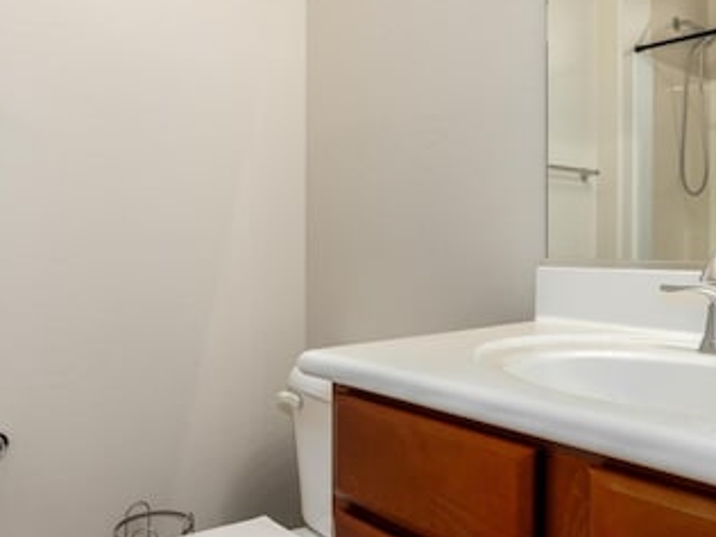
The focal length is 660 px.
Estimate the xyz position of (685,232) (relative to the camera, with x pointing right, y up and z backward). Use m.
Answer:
(0.55, 0.06, -1.09)

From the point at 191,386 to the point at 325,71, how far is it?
0.87m

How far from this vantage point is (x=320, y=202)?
1760mm

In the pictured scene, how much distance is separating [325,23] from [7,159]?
0.85m

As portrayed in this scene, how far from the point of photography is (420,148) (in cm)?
148

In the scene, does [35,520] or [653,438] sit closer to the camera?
[653,438]

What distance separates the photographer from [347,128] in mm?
1664

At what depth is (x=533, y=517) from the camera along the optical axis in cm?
65

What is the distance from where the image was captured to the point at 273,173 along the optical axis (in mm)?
1751

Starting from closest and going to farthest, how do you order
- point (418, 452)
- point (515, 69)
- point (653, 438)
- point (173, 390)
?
point (653, 438) → point (418, 452) → point (515, 69) → point (173, 390)

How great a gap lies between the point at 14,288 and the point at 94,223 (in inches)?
8.1

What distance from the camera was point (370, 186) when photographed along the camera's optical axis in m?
1.61

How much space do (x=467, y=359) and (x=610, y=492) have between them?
29 cm

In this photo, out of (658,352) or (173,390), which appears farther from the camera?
(173,390)

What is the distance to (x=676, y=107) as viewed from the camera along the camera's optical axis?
1100mm

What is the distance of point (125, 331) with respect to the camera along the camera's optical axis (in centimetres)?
152

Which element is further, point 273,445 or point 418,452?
point 273,445

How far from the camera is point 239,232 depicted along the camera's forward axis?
1.69 meters

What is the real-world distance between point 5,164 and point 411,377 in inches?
40.2

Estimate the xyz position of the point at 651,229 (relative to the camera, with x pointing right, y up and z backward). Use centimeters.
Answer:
(51, 7, -113)

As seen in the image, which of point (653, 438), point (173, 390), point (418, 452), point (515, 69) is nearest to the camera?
point (653, 438)

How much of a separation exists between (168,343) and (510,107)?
95 centimetres

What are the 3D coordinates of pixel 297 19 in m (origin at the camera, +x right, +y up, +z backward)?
(-0.16, 0.69, -1.77)
